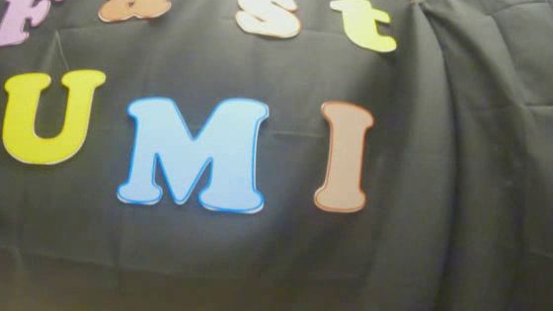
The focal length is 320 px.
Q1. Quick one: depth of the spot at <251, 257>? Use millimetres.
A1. around 715 mm

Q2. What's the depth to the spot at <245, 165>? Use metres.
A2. around 0.756 m

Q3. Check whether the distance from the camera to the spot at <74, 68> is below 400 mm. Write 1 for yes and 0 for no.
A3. 0

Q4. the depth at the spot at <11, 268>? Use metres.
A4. around 0.575 m

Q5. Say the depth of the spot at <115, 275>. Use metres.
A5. around 0.640 m

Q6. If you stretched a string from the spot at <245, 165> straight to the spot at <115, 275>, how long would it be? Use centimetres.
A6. around 44.7 cm

